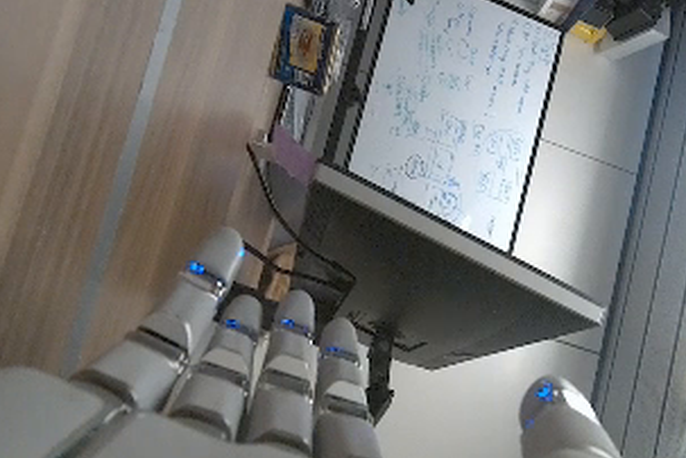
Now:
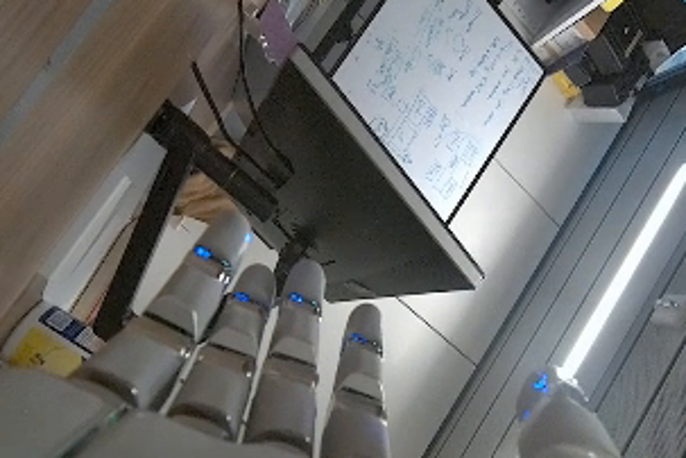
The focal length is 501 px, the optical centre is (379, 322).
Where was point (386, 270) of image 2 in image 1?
[487, 337]
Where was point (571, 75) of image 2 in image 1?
[591, 20]
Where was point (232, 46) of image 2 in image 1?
[253, 179]
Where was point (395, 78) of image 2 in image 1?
[414, 112]
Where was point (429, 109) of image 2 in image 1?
[457, 125]
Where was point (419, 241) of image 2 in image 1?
[511, 297]
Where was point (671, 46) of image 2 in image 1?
out of view
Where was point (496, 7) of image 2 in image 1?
out of view
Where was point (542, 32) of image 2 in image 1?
out of view
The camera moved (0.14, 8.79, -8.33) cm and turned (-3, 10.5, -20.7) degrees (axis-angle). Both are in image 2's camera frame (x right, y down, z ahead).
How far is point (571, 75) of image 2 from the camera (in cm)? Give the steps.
Match in image 1: (591, 20)
Lens distortion: small, but non-square pixels can throw off triangulation
Depth by eye: about 255.8 cm
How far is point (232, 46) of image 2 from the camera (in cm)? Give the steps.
Match in image 1: (253, 179)
Lens distortion: small, but non-square pixels can throw off triangulation
Depth by eye: about 71.7 cm
